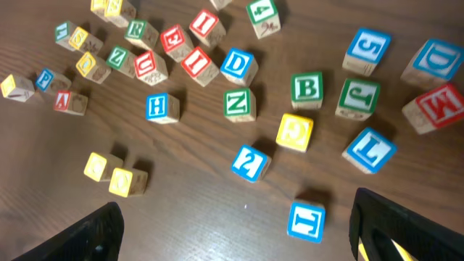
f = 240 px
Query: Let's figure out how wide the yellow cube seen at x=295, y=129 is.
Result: 3.0 cm
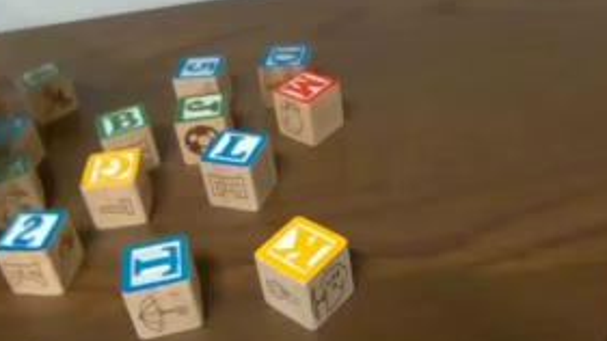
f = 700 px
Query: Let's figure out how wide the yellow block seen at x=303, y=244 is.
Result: 2.8 cm
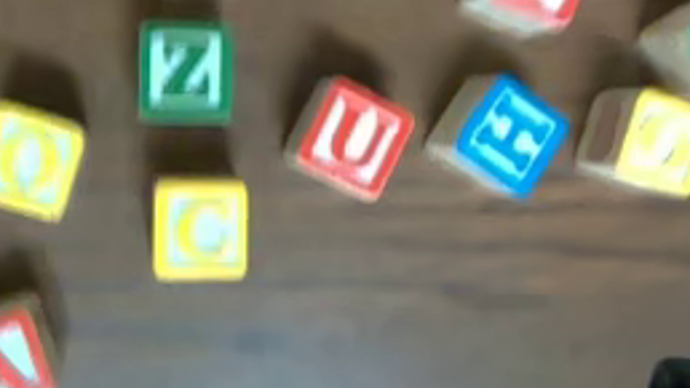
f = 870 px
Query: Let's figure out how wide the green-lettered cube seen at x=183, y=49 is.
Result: 3.0 cm
